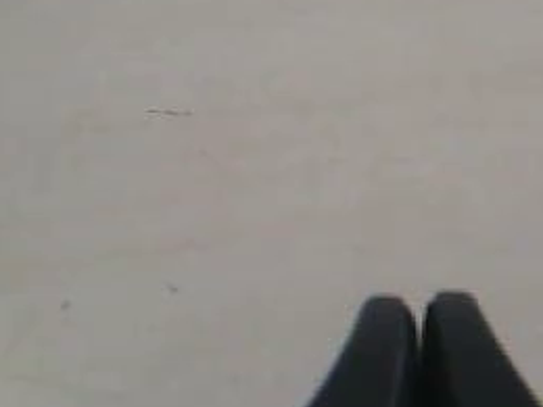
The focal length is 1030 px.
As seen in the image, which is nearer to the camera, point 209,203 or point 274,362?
point 274,362

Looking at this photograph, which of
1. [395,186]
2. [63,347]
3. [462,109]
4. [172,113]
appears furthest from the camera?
[172,113]

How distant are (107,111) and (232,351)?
0.175m

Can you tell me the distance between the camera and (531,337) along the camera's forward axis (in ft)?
1.133

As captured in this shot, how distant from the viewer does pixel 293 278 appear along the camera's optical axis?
391mm

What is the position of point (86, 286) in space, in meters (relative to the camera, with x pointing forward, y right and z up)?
(0.410, -0.068, -0.031)

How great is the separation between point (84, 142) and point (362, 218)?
146 millimetres

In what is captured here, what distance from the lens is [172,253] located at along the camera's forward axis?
41.4cm

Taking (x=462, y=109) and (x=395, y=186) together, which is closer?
(x=395, y=186)

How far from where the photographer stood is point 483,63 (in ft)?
1.562

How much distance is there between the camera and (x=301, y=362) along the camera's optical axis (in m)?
0.359

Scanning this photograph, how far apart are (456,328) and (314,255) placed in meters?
0.288

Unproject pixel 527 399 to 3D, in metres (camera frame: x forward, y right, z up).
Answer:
(0.093, 0.023, -0.018)

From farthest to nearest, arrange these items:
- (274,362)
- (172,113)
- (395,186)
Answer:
(172,113) → (395,186) → (274,362)

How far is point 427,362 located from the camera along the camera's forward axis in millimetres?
101

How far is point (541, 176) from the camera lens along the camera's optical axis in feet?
1.332

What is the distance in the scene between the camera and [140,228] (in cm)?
43.0

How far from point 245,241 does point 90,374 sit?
76mm

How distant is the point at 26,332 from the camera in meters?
0.397

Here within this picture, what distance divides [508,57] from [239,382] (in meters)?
0.212

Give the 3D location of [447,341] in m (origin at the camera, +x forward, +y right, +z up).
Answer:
(0.104, 0.018, -0.014)

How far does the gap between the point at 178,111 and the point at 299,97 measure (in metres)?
0.057

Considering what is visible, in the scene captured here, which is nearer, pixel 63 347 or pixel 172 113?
pixel 63 347
